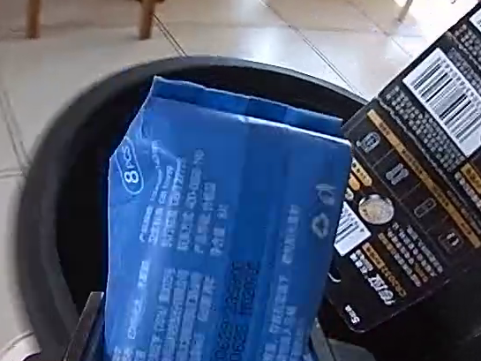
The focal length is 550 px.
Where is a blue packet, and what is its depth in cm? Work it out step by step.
Position in the image: (221, 186)
Opposite edges: (109, 267), (317, 307)
Size in the image = √((317 − 109)² + (307 − 267)²) = 212 px
Actual size ≈ 3.7 cm
Distance from the camera = focal length × actual size / size in the image = 550 × 3.7 / 212 = 9.6 cm
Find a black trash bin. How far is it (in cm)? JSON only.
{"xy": [467, 346], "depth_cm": 26.8}
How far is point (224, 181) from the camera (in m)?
0.092
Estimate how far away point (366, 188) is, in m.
0.189
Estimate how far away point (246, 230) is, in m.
0.091
